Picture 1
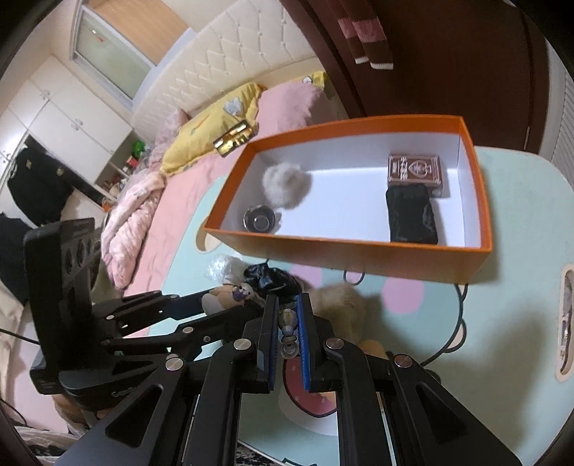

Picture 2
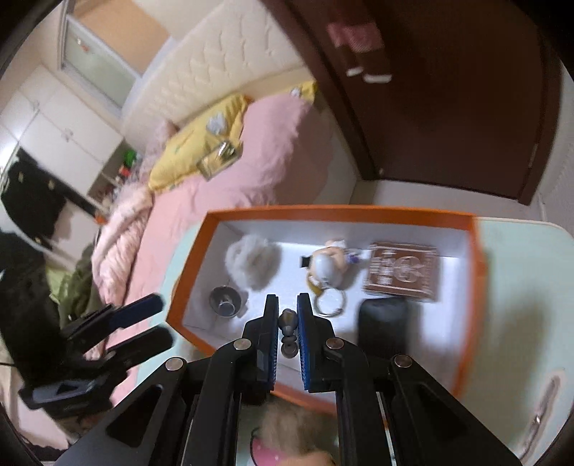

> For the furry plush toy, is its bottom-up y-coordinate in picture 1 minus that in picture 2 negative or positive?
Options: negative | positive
positive
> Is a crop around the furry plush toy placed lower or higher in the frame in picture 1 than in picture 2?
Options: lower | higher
higher
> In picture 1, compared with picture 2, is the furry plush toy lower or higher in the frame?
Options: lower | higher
higher
